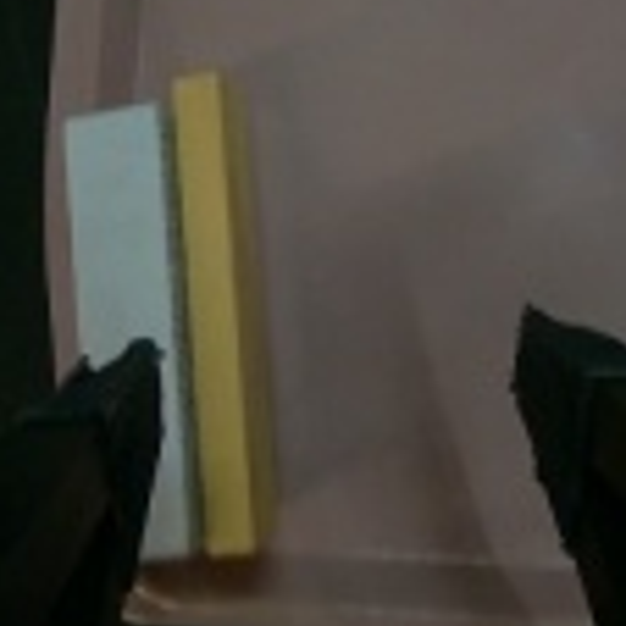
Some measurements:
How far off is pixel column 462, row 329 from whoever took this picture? Approx. 21.0 centimeters.
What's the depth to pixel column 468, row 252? Approx. 20.8 centimeters.
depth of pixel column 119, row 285 Approx. 19.1 centimeters.
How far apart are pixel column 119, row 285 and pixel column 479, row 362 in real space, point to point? Approx. 8.5 centimeters.
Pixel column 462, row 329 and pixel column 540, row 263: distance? Approx. 2.2 centimeters.
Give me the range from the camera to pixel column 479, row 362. Approx. 21.0 centimeters.
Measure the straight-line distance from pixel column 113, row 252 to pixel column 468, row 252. Approx. 8.3 centimeters.
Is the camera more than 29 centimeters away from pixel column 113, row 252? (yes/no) No.
